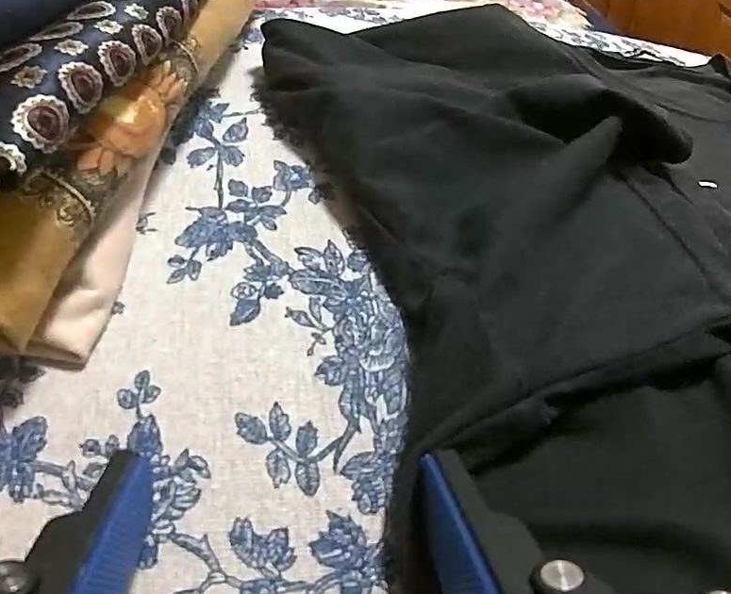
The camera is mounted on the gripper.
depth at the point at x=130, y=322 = 148 mm
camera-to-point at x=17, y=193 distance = 116 mm
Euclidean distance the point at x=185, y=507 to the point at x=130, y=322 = 56 mm
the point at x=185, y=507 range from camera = 115 mm
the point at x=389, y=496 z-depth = 125 mm
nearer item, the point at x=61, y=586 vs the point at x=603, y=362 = the point at x=61, y=586
